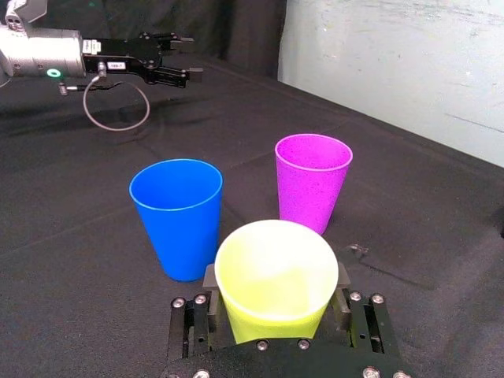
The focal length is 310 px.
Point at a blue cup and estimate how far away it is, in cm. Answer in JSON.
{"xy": [176, 194], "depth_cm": 25.2}
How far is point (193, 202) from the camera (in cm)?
25.9
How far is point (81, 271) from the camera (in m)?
0.253
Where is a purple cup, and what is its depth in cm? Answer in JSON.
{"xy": [313, 161], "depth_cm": 29.5}
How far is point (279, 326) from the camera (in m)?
0.145
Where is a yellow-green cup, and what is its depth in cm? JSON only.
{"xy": [277, 267], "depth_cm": 18.5}
